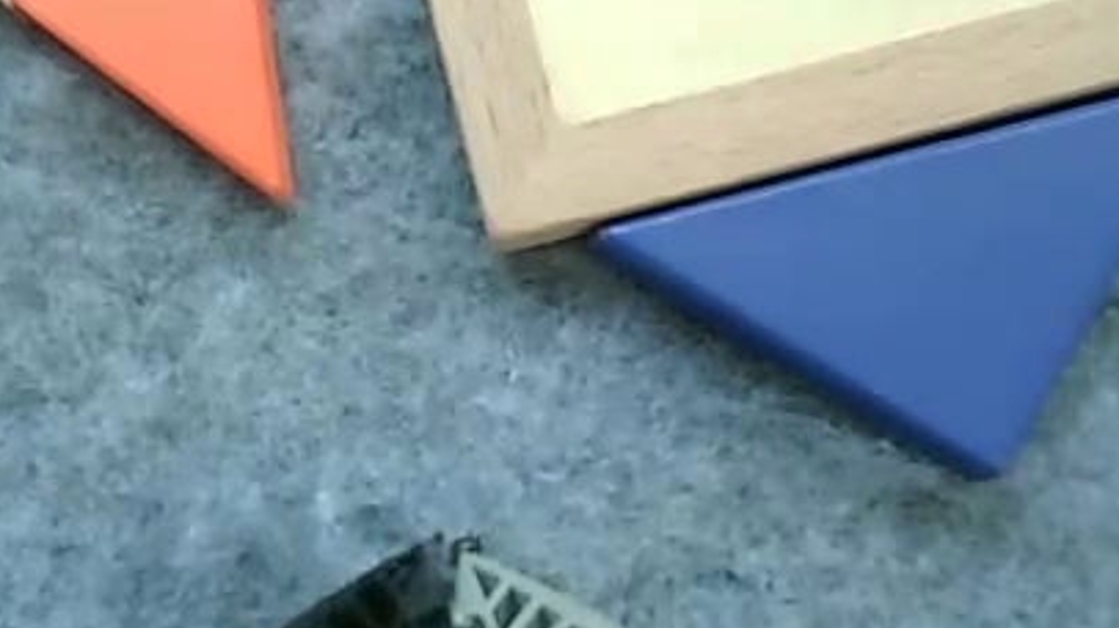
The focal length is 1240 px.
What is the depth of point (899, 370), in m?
0.12
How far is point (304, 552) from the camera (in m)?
0.13
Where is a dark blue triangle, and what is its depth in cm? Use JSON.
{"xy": [921, 271], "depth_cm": 12.4}
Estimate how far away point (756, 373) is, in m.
0.13
